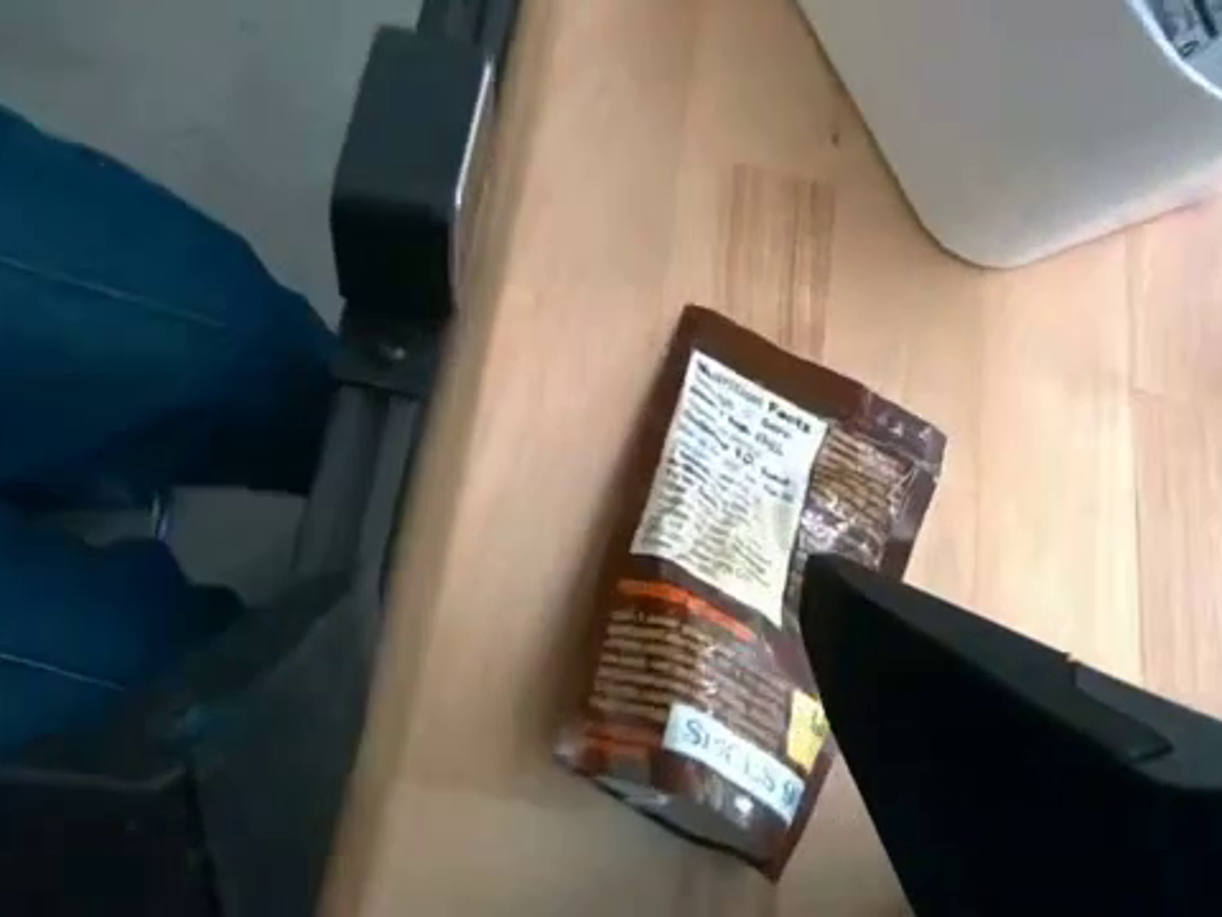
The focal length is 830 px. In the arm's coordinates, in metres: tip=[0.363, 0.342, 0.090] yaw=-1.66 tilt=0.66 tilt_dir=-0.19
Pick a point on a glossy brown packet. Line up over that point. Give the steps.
Glossy brown packet: pixel (780, 467)
Going straight down, the gripper lands at: (521, 649)
Gap right in the picture ~ 0.065 m
Gap up in the picture ~ 0.045 m
Picture right, in the arm's axes = (cos(yaw), sin(yaw)) = (cos(-1.66), sin(-1.66)) = (-0.089, -0.996)
Picture up, in the arm's axes = (-sin(yaw), cos(yaw)) = (0.996, -0.089)
Move = gap right * picture right + gap up * picture up = 0.065 * (-0.089, -0.996) + 0.045 * (0.996, -0.089) = (0.039, -0.069) m
Target = tip + move = (0.363, 0.342) + (0.039, -0.069) = (0.402, 0.273) m
Distance to move = sqrt(0.039**2 + (-0.069)**2) = 0.079 m
Lined up to begin with (within 0.02 m)? 0.079 >= 0.02, so no
